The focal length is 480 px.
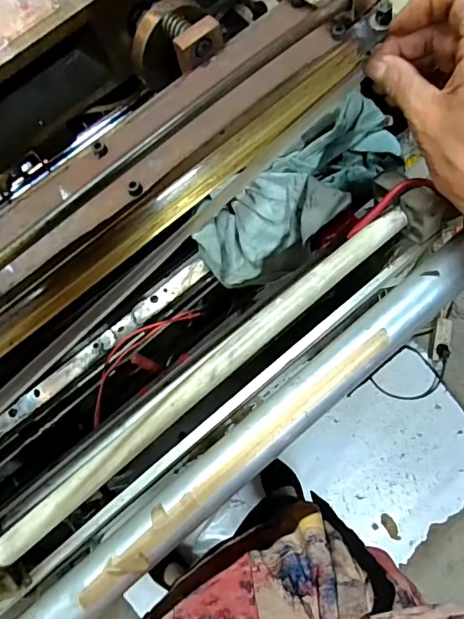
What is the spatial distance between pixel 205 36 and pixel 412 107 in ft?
0.446

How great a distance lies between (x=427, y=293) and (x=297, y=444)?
3.434ft

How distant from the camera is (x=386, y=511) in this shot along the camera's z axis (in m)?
1.278

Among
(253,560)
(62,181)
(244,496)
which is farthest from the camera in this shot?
(244,496)

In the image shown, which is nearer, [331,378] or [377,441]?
[331,378]

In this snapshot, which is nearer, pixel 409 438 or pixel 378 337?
pixel 378 337

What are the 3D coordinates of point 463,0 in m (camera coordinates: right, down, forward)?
(0.126, -0.168, 0.259)

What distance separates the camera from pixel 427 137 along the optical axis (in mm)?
287

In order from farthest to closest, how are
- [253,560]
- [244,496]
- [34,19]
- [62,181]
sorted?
[244,496], [253,560], [34,19], [62,181]

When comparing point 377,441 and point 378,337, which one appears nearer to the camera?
point 378,337

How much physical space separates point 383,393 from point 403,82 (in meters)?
1.173

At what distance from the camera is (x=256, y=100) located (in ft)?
0.959

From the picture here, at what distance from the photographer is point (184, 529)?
0.343 meters

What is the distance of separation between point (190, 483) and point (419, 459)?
3.762 feet

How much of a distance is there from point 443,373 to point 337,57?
124.7 cm

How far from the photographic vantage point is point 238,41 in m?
0.310

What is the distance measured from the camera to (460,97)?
267 millimetres

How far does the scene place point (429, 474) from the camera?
129.9cm

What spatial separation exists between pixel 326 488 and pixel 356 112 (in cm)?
108.5

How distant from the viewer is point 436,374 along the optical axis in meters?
1.357

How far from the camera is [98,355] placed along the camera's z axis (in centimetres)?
50.1

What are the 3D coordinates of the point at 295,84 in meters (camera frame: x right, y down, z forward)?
(0.040, -0.138, 0.296)

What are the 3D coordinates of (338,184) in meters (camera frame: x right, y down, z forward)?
(0.108, -0.125, 0.479)
